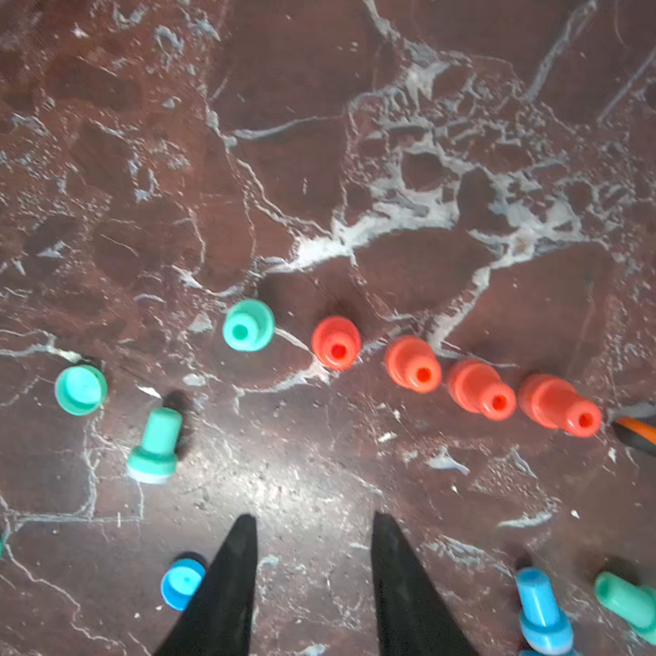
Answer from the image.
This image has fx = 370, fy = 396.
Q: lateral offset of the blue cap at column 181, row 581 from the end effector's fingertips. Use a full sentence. Taken left-right from the claw, the blue cap at column 181, row 581 is located 8.3 centimeters to the left.
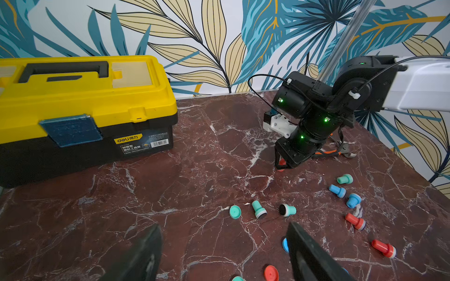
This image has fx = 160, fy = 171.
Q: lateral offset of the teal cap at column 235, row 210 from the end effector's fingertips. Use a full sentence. Taken left-right from the claw, the teal cap at column 235, row 210 is located 2.4 centimeters to the right.
